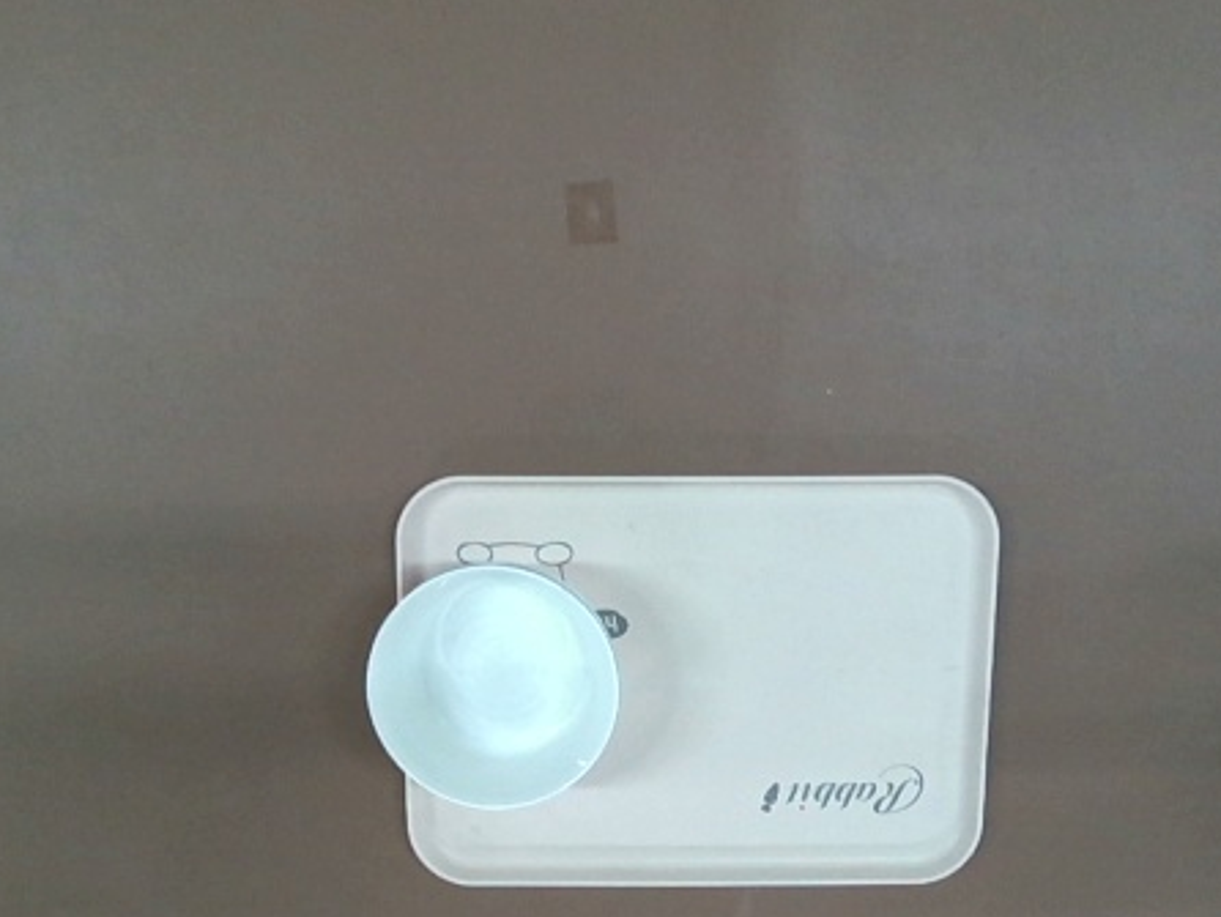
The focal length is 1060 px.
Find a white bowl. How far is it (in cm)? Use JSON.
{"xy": [496, 688], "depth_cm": 54.4}
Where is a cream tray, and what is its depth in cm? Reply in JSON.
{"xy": [822, 718], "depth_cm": 56.2}
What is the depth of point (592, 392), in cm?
53.4
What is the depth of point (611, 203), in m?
0.518
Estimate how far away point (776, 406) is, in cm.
53.5
